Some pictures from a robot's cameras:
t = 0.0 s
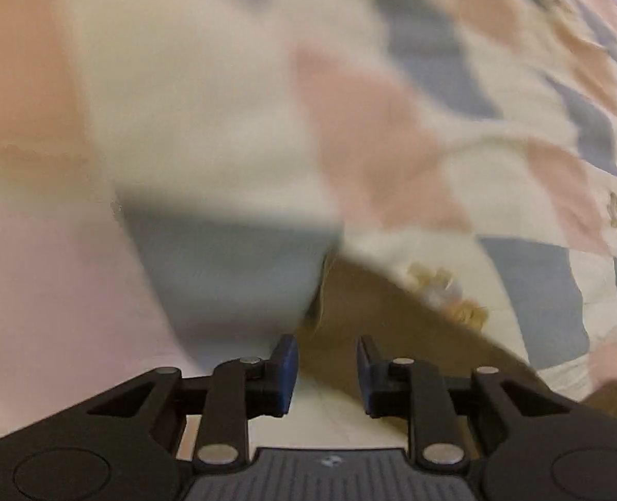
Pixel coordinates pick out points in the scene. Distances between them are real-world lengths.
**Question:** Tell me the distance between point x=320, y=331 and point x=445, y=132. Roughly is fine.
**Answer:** Approx. 20 centimetres.

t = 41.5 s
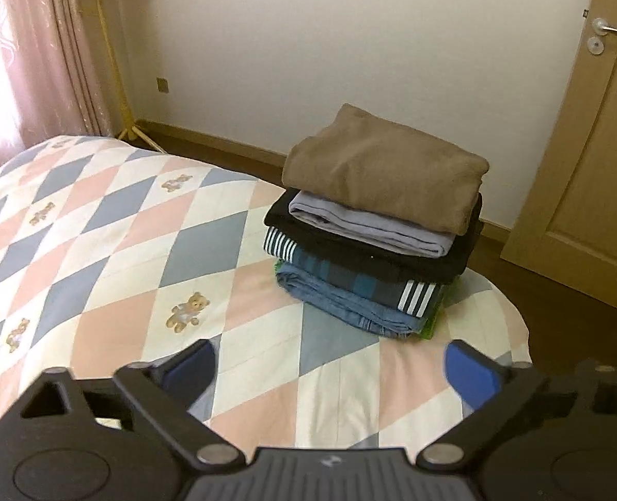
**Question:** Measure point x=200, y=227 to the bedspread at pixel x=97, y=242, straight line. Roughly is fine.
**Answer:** Approx. 24 centimetres.

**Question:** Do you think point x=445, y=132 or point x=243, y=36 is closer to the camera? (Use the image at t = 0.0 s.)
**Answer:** Point x=243, y=36.

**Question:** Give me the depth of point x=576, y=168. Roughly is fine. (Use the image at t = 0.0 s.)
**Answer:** Approx. 41 centimetres.

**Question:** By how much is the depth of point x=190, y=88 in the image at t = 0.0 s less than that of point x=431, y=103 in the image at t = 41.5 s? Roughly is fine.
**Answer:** 125 centimetres.

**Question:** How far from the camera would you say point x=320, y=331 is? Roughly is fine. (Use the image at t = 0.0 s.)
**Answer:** Approx. 25 centimetres.

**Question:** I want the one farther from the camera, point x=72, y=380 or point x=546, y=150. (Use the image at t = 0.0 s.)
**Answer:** Point x=546, y=150.

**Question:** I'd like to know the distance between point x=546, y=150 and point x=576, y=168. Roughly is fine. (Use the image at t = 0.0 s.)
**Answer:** Approx. 7 centimetres.

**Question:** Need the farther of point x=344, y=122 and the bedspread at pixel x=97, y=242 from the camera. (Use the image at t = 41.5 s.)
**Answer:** The bedspread at pixel x=97, y=242.

